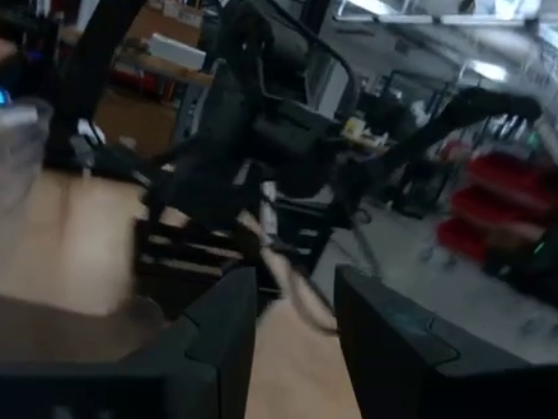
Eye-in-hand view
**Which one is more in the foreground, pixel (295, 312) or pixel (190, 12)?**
pixel (295, 312)

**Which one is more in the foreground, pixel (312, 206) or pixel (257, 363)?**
pixel (257, 363)

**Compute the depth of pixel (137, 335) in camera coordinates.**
37.2 centimetres

